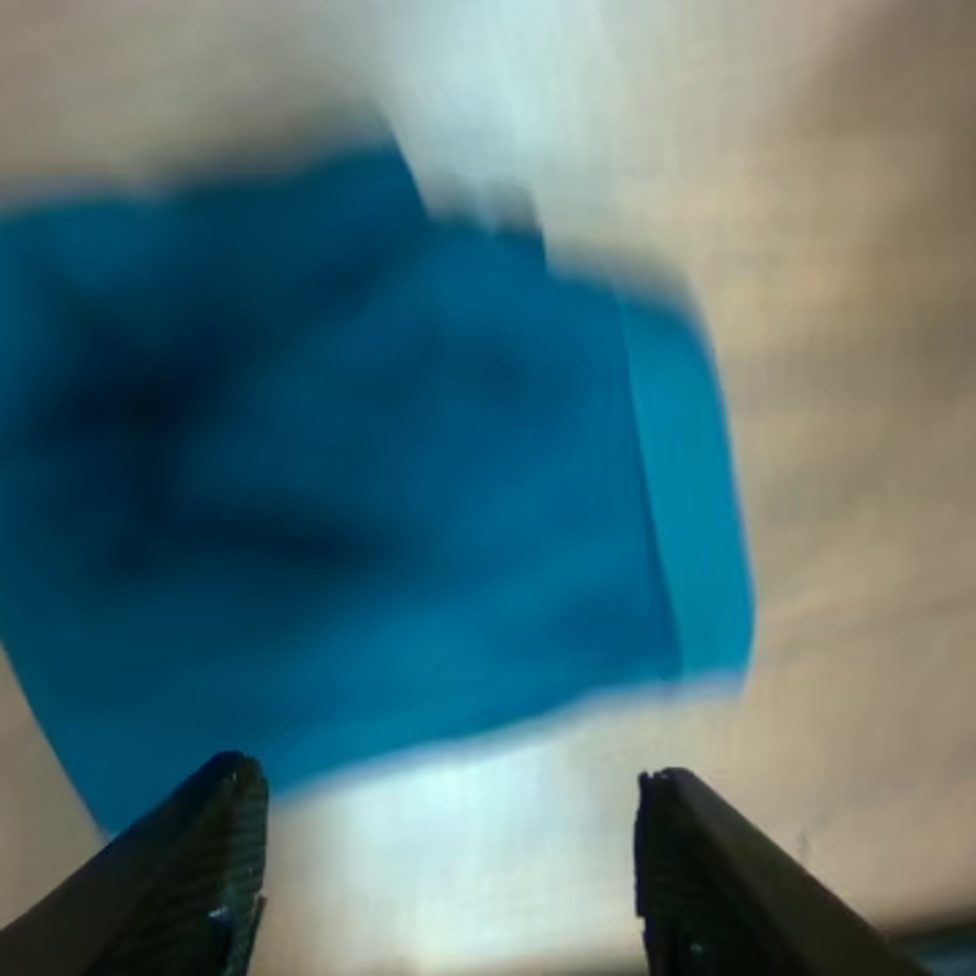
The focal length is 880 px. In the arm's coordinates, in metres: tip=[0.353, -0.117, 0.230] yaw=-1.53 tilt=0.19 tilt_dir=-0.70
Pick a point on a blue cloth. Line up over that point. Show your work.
Blue cloth: pixel (351, 475)
Going straight down, the gripper lands at: (375, 378)
Offset right in the picture ≈ -0.009 m
Offset up in the picture ≈ -0.036 m
Picture right, in the arm's axes = (cos(yaw), sin(yaw)) = (cos(-1.53), sin(-1.53)) = (0.041, -0.999)
Picture up, in the arm's axes = (-sin(yaw), cos(yaw)) = (0.999, 0.041)
Move = offset right × picture right + offset up × picture up = -0.009 × (0.041, -0.999) + (-0.036) × (0.999, 0.041) = (-0.036, 0.008) m
New position = tip + move = (0.353, -0.117) + (-0.036, 0.008) = (0.317, -0.109) m
Length of the move = √((-0.036)² + 0.008²) = 0.037 m
Lined up before the move (within 0.02 m)? 0.037 ≥ 0.02, so no
